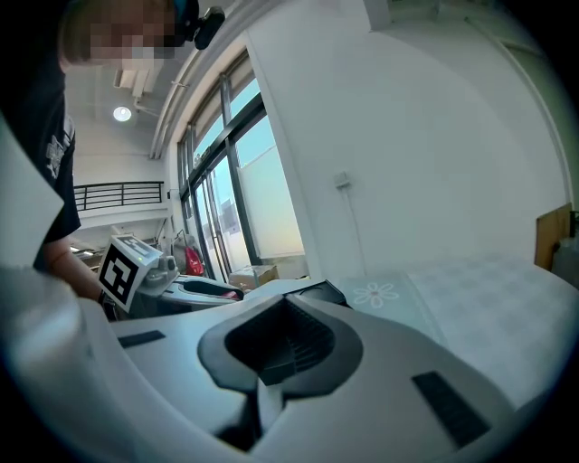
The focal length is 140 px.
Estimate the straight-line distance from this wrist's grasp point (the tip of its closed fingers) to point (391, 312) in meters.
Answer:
0.368

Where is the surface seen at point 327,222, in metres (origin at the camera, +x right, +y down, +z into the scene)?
(0.244, -0.045, 0.841)

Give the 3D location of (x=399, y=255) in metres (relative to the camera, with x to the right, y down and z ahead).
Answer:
(0.611, 0.141, 0.632)

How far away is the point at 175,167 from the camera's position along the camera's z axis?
9.604 ft

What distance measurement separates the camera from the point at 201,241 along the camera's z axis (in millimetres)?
2493

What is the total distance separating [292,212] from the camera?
4.417 ft

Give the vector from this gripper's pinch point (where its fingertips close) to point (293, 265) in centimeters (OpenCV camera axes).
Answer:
(6.1, 37.4, 151.4)

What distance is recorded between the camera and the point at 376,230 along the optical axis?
2.261ft

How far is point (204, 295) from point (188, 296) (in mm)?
19

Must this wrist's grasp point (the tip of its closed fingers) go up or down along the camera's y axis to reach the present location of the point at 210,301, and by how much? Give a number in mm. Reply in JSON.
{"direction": "down", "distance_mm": 29}

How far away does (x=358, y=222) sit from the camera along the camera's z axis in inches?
29.11

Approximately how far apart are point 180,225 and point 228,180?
2222 mm

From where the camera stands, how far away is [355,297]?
0.416m

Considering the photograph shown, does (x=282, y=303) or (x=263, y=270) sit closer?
(x=282, y=303)

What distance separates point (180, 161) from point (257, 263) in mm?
3682

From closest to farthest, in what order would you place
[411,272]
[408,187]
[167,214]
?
[411,272] → [408,187] → [167,214]

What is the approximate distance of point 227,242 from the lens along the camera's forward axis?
2.050m

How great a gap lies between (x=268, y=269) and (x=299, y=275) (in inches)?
20.29

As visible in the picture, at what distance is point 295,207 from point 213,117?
8.918 feet

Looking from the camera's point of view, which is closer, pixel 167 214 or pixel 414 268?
pixel 414 268

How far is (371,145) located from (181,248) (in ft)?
10.112

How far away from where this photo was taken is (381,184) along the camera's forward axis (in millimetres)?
639

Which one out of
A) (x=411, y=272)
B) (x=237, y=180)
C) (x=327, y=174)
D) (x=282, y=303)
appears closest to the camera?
(x=282, y=303)

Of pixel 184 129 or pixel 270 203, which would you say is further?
pixel 184 129

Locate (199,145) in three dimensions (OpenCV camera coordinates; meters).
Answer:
(-1.909, -1.815, 2.337)

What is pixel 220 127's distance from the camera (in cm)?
184.8

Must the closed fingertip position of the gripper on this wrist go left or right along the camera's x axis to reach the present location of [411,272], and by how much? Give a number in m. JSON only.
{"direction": "right", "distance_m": 0.479}
